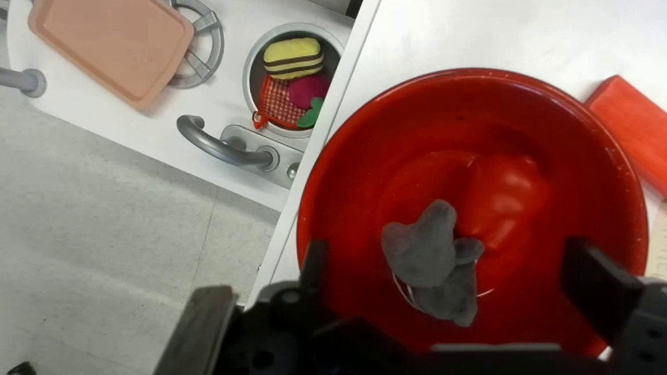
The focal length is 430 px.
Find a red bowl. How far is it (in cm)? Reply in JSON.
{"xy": [353, 179], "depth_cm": 21.1}
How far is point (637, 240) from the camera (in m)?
0.189
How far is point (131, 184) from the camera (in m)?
1.167
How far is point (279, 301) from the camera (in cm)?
11.2
